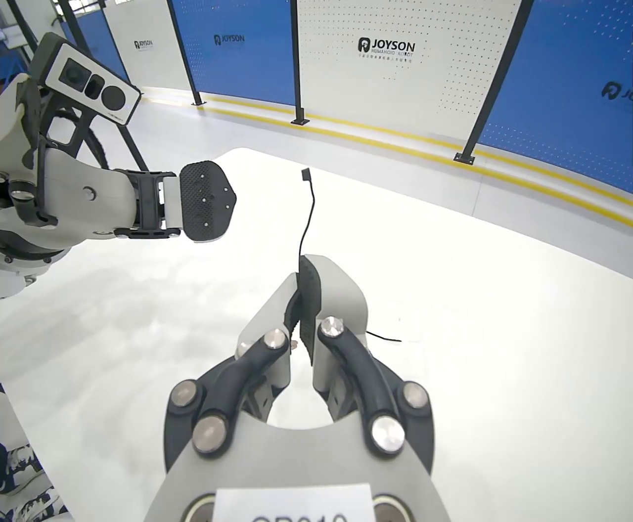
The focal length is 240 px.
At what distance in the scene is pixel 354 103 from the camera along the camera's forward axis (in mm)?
1772

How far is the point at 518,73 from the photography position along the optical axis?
47.40 inches

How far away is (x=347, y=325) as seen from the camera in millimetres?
92

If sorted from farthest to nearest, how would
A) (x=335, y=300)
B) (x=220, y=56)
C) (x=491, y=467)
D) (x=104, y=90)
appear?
(x=220, y=56), (x=491, y=467), (x=104, y=90), (x=335, y=300)

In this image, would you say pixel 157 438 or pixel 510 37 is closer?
pixel 157 438

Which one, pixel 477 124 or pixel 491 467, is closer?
pixel 491 467

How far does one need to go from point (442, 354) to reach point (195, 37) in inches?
112.76

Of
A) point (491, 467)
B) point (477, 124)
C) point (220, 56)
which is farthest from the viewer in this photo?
point (220, 56)

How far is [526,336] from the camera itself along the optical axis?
266 millimetres

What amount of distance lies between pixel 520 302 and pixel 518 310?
0.017m

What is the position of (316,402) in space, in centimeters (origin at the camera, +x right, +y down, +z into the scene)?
(1.5, 14.0, 23.6)

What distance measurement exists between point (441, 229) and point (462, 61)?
1637mm

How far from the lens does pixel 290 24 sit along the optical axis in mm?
1552

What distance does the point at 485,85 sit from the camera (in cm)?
131.4

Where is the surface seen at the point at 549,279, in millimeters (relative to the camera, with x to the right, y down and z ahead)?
(358, 25, 315)

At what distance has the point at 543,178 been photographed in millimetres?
1504

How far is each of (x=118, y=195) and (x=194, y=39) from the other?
274.0 cm

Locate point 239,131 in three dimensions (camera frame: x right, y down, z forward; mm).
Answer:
(-564, -1180, 2148)

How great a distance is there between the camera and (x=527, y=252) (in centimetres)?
34.7

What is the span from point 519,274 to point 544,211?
1.678m

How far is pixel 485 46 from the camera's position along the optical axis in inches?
46.69

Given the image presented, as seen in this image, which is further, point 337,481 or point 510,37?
point 510,37

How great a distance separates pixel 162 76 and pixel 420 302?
3449 mm
